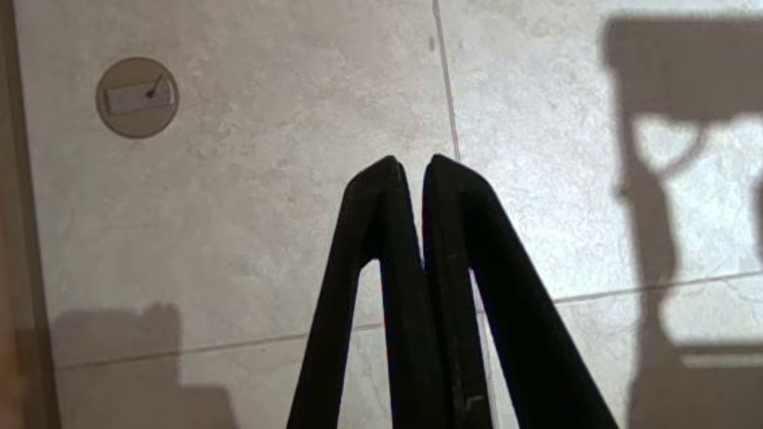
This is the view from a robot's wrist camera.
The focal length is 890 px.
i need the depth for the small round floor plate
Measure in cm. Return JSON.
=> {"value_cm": 63.2}
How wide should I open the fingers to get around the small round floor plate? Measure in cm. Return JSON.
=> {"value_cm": 5.8}
